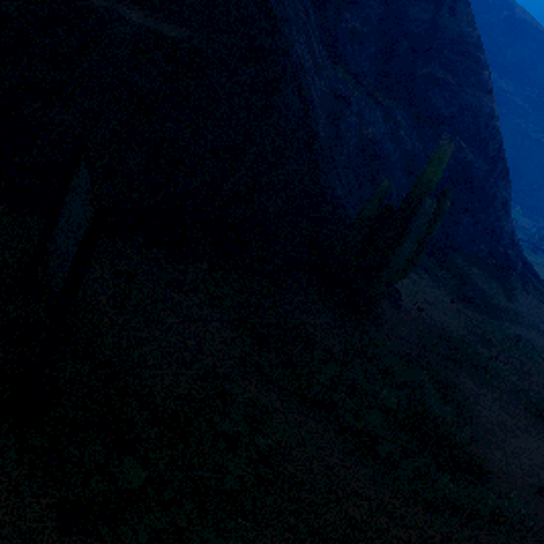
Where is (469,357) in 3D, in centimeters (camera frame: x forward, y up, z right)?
(1654, -200, 451)

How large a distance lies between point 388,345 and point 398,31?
66.0ft

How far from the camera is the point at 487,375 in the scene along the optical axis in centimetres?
1563

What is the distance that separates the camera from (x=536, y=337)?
78.7 ft

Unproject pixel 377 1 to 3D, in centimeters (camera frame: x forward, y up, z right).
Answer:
(2820, 1135, 415)

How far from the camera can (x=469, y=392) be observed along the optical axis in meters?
13.9

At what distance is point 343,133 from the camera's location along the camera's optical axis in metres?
20.8

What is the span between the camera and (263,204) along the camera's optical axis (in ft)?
45.9

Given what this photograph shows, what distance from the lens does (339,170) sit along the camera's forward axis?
19557 mm

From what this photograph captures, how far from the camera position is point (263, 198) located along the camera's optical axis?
550 inches

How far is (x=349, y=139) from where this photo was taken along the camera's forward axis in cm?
2157

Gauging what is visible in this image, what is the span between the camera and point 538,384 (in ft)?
57.4

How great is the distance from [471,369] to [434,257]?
36.1ft

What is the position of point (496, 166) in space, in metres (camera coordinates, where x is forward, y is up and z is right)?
(31.66, 4.87, 9.79)
